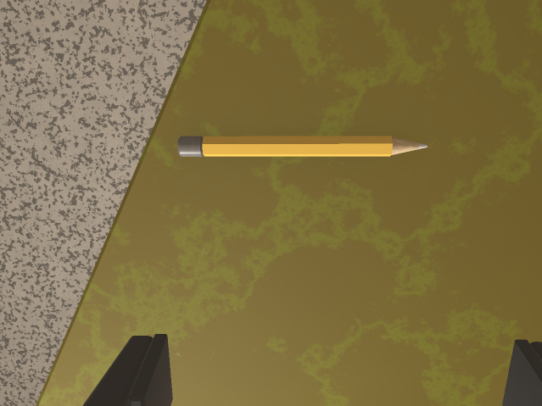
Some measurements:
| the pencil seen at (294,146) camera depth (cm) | 25.8 |
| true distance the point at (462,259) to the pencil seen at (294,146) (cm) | 11.5 |
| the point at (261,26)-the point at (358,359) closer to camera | point at (261,26) |
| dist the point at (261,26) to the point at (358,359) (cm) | 20.0 |
